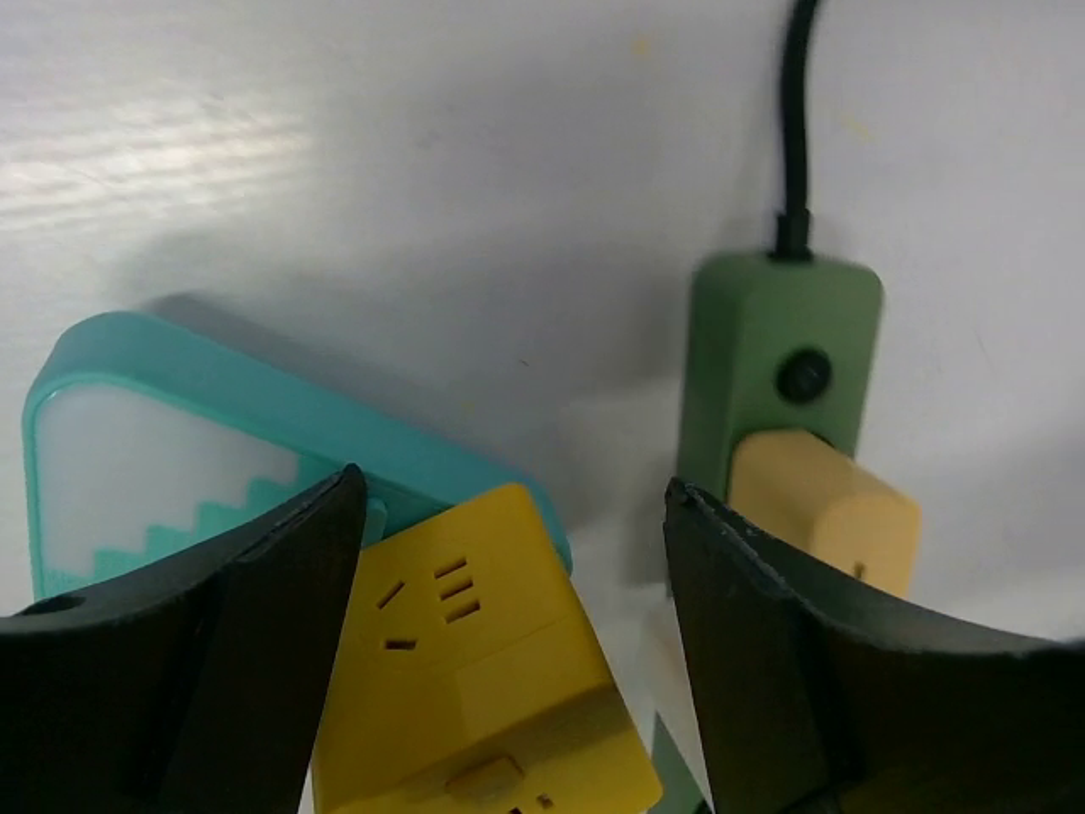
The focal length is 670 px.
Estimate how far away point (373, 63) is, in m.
0.162
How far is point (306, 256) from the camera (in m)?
0.173
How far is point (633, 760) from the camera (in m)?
0.121
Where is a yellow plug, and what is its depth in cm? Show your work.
Location: (801, 490)
Endpoints: (736, 454), (916, 551)
Size in pixels = sqrt((916 - 736)^2 + (551 - 454)^2) = 204 px
Real size: about 5.1 cm
Depth = focal length * real size / size in pixels = 670 * 5.1 / 204 = 16.7 cm
